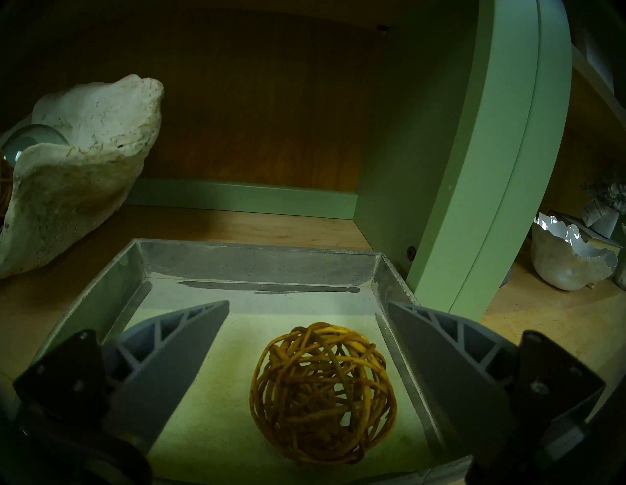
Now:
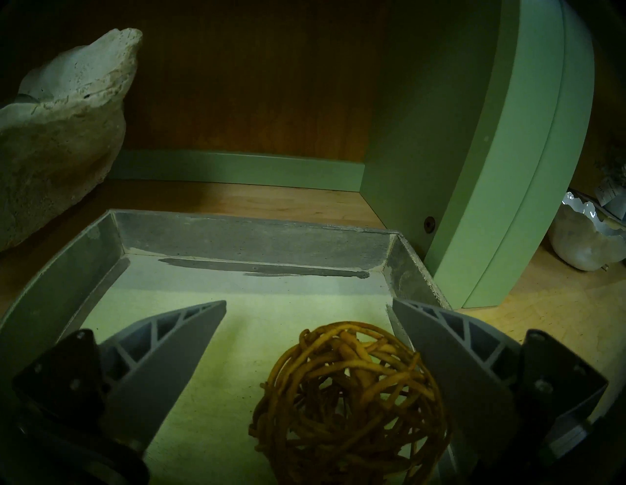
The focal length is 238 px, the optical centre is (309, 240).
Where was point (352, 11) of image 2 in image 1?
[345, 56]
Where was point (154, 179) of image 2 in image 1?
[165, 206]
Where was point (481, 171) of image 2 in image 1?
[447, 208]
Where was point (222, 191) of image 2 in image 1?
[229, 218]
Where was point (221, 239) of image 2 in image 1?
[234, 263]
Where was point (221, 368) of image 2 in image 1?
[238, 372]
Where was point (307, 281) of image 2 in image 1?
[307, 300]
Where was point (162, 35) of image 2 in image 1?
[174, 74]
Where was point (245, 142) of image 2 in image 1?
[249, 174]
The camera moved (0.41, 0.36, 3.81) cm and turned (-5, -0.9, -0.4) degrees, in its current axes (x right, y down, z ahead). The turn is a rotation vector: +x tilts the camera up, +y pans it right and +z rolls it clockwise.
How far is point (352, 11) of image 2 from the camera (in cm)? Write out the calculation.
Match in image 1: (345, 56)
Lens distortion: too large to triangulate
Estimated depth ≈ 29.4 cm
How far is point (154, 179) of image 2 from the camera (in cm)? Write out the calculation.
Match in image 1: (165, 206)
Lens distortion: too large to triangulate
Estimated depth ≈ 39.1 cm
